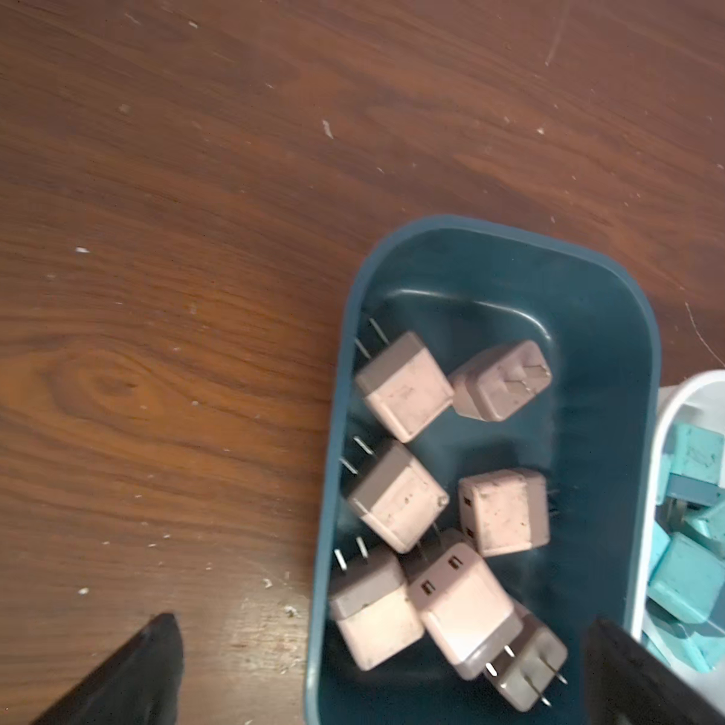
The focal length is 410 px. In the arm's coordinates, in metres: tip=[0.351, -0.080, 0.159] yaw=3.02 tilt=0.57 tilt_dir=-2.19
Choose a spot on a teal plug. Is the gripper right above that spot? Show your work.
Teal plug: at (716, 527)
Where the gripper would land: (323, 511)
Offset right in the picture ~ 0.259 m
Offset up in the picture ~ -0.040 m
Picture right, in the arm's axes = (cos(yaw), sin(yaw)) = (cos(3.02), sin(3.02)) = (-0.993, 0.121)
Picture up, in the arm's axes = (-sin(yaw), cos(yaw)) = (-0.121, -0.993)
Move = offset right * picture right + offset up * picture up = 0.259 * (-0.993, 0.121) + (-0.040) * (-0.121, -0.993) = (-0.252, 0.071) m
New position = tip + move = (0.351, -0.080) + (-0.252, 0.071) = (0.099, -0.009) m
Length of the move = sqrt((-0.252)**2 + 0.071**2) = 0.262 m
Lined up (within 0.02 m)? 0.262 >= 0.02, so no
